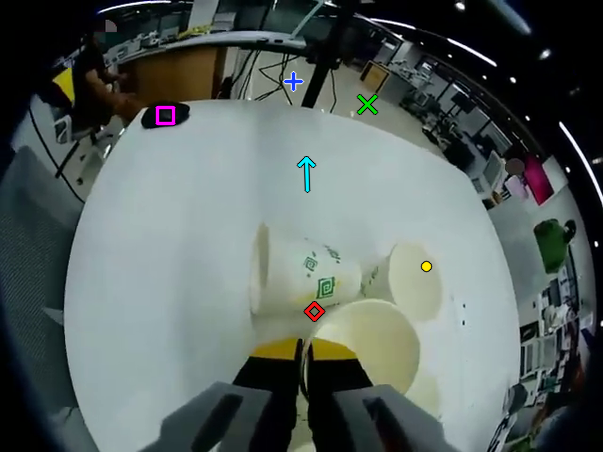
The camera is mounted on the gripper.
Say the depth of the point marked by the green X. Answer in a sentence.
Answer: The depth of the point marked by the green X is 247.2cm.
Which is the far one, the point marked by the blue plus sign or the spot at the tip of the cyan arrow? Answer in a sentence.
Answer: Checking the point marked by the blue plus sign against the spot at the tip of the cyan arrow, the farther from the camera turns out to be the point marked by the blue plus sign.
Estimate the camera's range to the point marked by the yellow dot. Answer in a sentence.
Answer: From the viewpoint of this photo, the point marked by the yellow dot is 15.6cm away.
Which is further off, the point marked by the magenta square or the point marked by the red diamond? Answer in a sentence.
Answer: As for the point marked by the magenta square and the point marked by the red diamond, the farther away is the point marked by the magenta square.
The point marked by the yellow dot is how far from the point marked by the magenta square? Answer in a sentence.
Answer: The estimated distance from the point marked by the yellow dot to the point marked by the magenta square is 42.8cm.
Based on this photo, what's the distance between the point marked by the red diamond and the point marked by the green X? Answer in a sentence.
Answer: The distance separating the point marked by the red diamond and the point marked by the green X is roughly 335.7cm.
